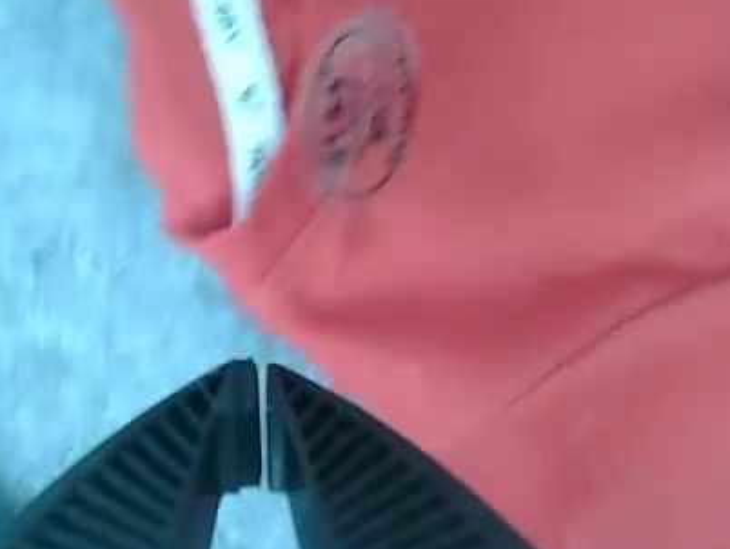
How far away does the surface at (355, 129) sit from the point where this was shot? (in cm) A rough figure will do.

17 cm

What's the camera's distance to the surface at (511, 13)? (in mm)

164 mm

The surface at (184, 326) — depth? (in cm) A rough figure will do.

18 cm

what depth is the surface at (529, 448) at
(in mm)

185 mm

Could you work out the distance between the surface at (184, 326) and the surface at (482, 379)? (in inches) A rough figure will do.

3 in

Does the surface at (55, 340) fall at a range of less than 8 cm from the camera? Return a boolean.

false

